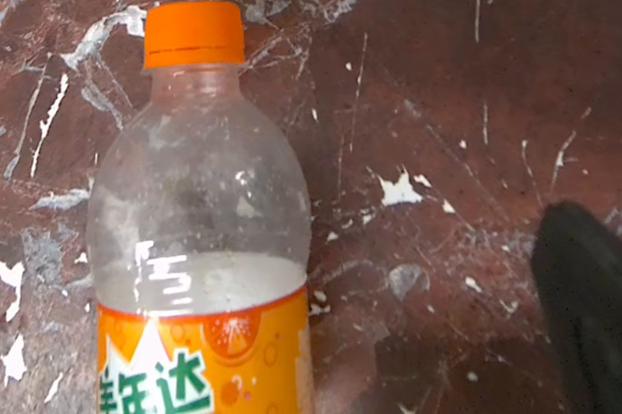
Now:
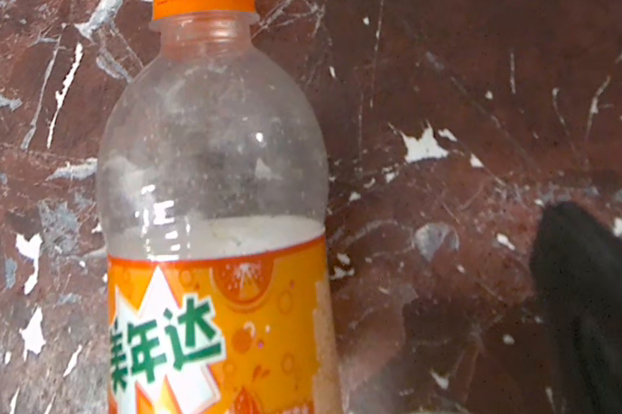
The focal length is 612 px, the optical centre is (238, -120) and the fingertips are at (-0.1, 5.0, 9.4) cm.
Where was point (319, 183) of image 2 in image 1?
[300, 226]
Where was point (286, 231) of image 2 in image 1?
[271, 281]
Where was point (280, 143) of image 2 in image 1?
[261, 182]
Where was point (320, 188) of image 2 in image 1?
[302, 231]
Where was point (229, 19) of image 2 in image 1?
[219, 71]
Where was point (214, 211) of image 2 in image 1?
[196, 247]
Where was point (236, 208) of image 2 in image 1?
[217, 245]
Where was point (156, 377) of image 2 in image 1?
out of view
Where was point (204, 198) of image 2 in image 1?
[187, 236]
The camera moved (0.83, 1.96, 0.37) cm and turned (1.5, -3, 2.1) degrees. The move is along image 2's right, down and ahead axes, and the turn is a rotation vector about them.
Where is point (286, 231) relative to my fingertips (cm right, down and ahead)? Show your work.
Same point in image 1: (271, 281)
Lens distortion: small
Corrected for the turn = (271, 281) rotated by (-1.5, 3, -2.1) degrees = (319, 304)
Disparity in y = 304 - 231 = 73 px
Pixels from centre = 304 - (-120) = 424 px
Depth = (focal length · move down - pixels from centre · move ahead) / disparity = (612 · 1.96 - 424 · 0.37) / 73 = (1199.52 - 156.88) / 73 = 1042.64 / 73 = 14.3 cm
Right of the camera ≈ 1.1 cm
Down from the camera ≈ 7.7 cm
Offset = (right, down, depth) - fingertips = (1.1, 7.7, 14.3) - (-0.1, 5.0, 9.4) = (1.2, 2.7, 4.9) cm
If I closed now, would that point be between the fingertips? no
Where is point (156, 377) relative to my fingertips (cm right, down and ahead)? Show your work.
Same point in image 1: out of view, so can't triangulate
Depth ≈ 13.2 cm
Right of the camera ≈ -1.8 cm
Down from the camera ≈ 10.1 cm
Offset = (right, down, depth) - fingertips = (-1.8, 10.1, 13.2) - (-0.1, 5.0, 9.4) = (-1.7, 5.1, 3.8) cm
If I closed now, would that point be between the fingertips? no
